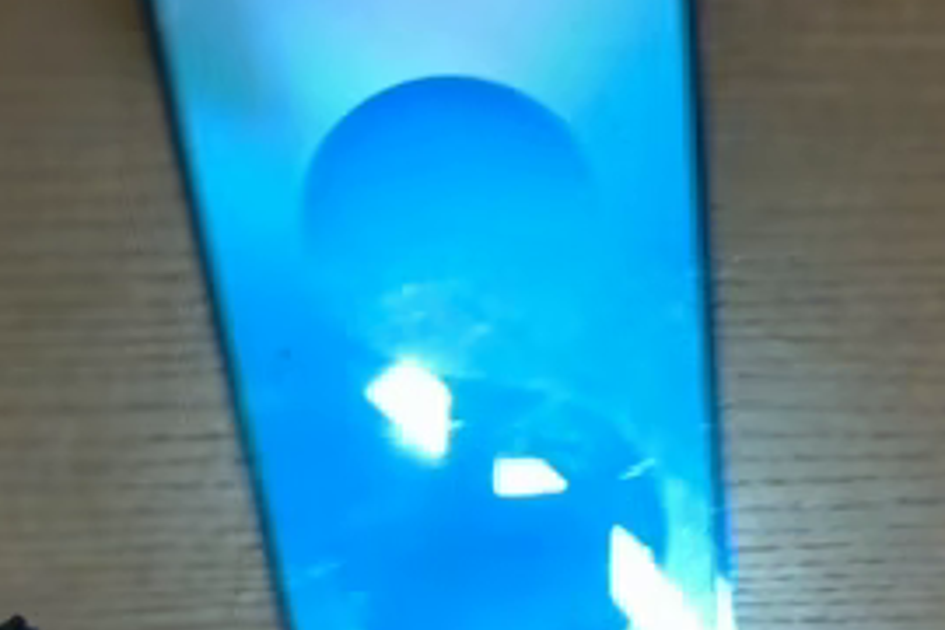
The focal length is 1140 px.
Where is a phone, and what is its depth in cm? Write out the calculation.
Location: (425, 26)
Edges: (226, 361), (710, 310)
Size in the image = sqrt((710 - 226)^2 + (361 - 310)^2) = 487 px
Actual size ≈ 7.3 cm
Depth = focal length * actual size / size in the image = 1140 * 7.3 / 487 = 17.1 cm
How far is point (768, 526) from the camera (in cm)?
19.7
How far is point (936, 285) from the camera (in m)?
0.184
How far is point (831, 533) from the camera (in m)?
0.198
